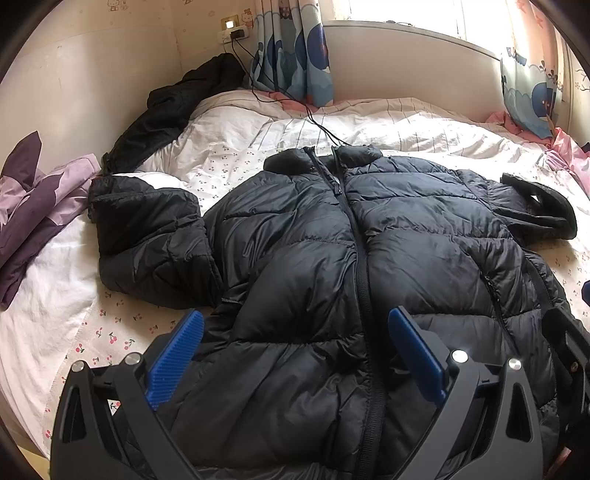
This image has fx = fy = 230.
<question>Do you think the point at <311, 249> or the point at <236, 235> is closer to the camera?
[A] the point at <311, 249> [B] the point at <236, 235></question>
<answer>A</answer>
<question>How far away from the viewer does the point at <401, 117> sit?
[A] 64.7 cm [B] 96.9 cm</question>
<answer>A</answer>
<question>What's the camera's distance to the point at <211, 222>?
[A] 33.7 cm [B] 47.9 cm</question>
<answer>A</answer>
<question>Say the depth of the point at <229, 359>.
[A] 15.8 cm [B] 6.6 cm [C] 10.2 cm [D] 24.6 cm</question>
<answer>A</answer>
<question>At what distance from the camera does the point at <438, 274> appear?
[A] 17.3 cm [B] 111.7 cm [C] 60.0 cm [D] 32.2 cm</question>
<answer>A</answer>
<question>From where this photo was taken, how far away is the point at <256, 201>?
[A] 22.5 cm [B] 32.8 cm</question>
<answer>B</answer>
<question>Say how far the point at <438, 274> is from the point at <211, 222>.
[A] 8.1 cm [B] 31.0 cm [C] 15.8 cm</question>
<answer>B</answer>
